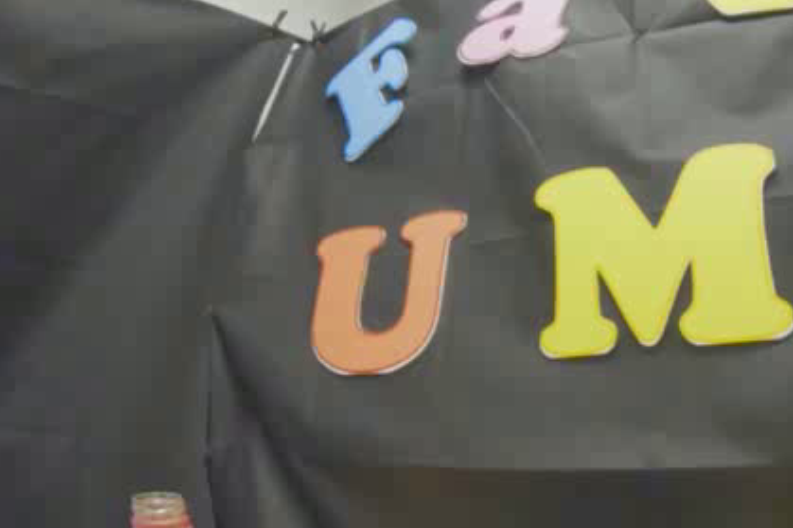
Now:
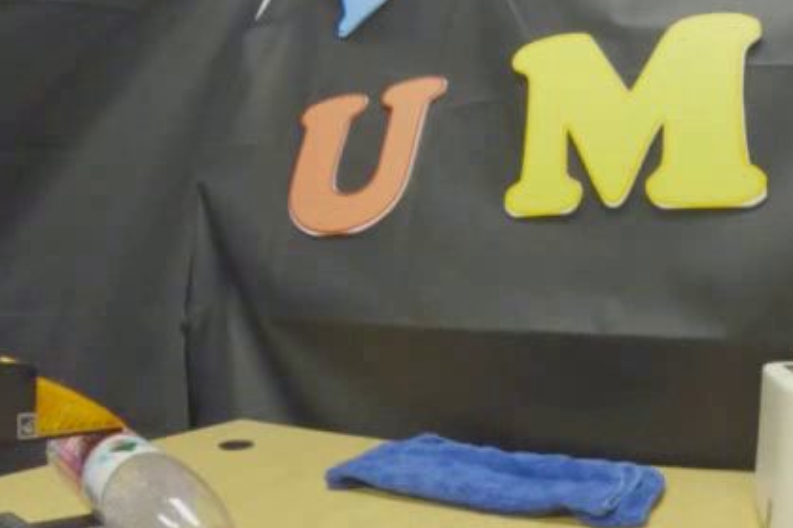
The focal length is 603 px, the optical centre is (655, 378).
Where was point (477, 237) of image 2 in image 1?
[515, 377]
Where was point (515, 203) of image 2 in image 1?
[551, 344]
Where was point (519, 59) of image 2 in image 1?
[541, 195]
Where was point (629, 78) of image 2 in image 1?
[653, 214]
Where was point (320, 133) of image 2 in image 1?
[338, 267]
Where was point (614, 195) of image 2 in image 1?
[649, 334]
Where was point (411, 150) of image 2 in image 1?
[437, 288]
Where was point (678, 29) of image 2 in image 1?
[696, 162]
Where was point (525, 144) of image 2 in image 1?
[556, 284]
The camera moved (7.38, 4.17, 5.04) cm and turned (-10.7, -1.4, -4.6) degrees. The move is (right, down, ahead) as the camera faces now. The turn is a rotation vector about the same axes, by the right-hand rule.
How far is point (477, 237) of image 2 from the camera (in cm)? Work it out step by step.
Same point in image 1: (515, 377)
Lens distortion: too large to triangulate
Depth ≈ 80.0 cm
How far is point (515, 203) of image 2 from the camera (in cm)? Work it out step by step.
Same point in image 1: (551, 344)
Lens distortion: too large to triangulate
Depth ≈ 78.5 cm
